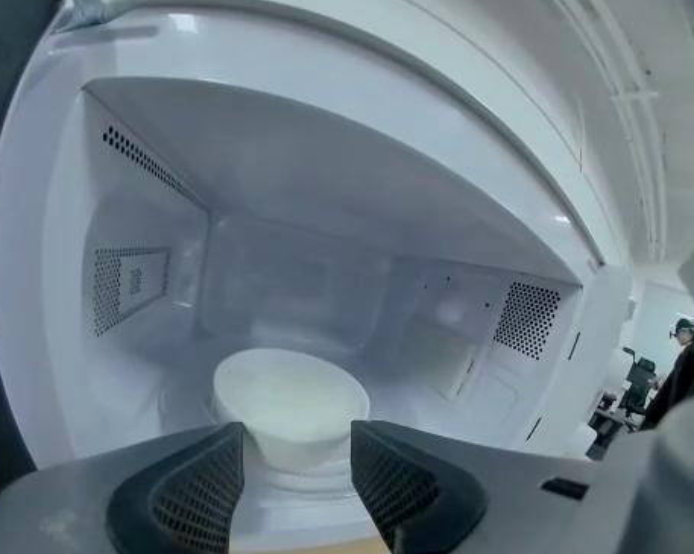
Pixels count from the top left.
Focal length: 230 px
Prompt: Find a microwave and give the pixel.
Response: (307,266)

